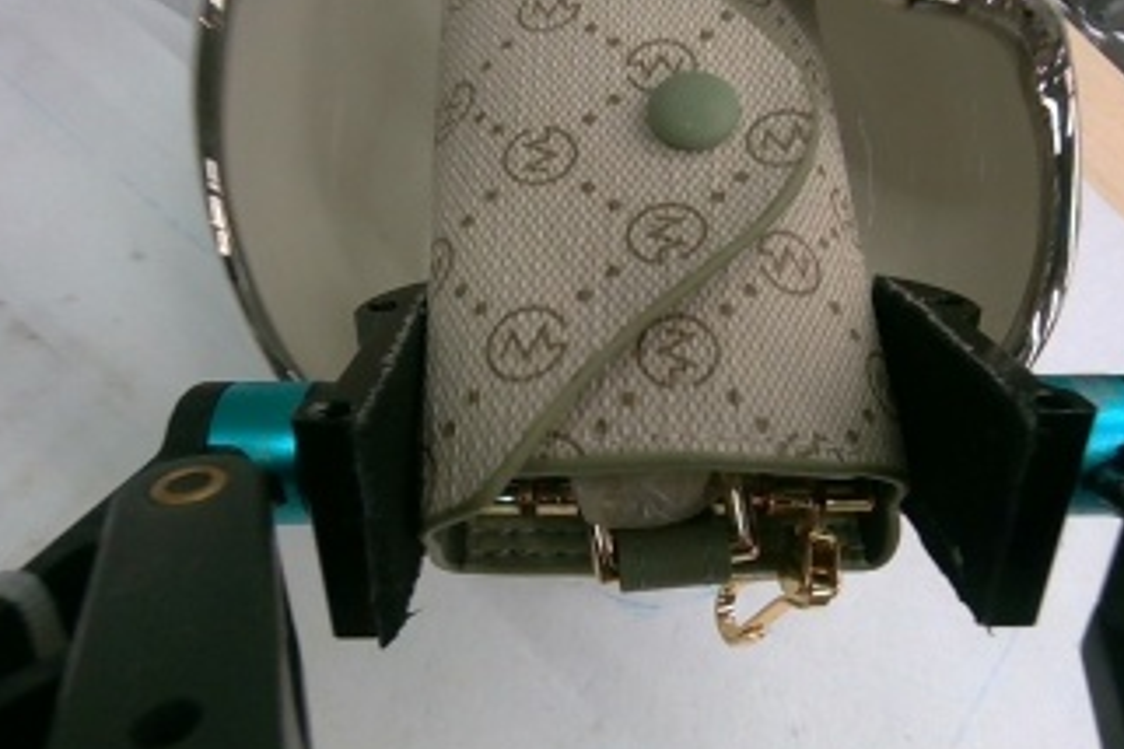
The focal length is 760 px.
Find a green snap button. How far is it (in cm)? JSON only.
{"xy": [695, 110], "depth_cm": 9.7}
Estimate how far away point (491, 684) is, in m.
0.172
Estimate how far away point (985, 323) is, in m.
0.093
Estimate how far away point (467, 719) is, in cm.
16.9
